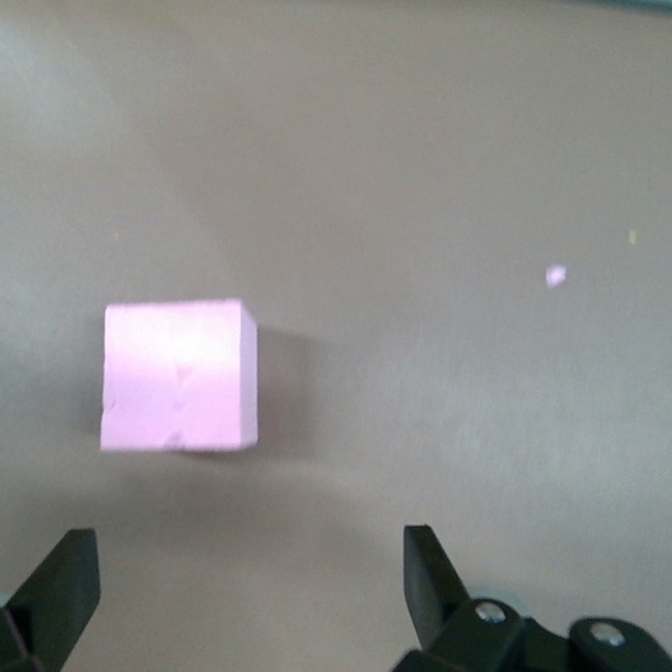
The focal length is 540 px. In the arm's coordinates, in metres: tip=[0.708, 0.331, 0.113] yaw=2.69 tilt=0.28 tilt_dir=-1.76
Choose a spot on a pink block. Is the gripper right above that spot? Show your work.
Pink block: pixel (179, 360)
Spot straight below the gripper: (281, 488)
Offset right in the image ~ -0.037 m
Offset up in the image ~ 0.061 m
Image right, in the arm's axes = (cos(yaw), sin(yaw)) = (cos(2.69), sin(2.69)) = (-0.900, 0.436)
Image up, in the arm's axes = (-sin(yaw), cos(yaw)) = (-0.436, -0.900)
Move = offset right * image right + offset up * image up = -0.037 * (-0.900, 0.436) + 0.061 * (-0.436, -0.900) = (0.007, -0.071) m
New position = tip + move = (0.708, 0.331) + (0.007, -0.071) = (0.715, 0.260) m
Distance to move = sqrt(0.007**2 + (-0.071)**2) = 0.071 m
Lined up (within 0.02 m)? 0.071 >= 0.02, so no
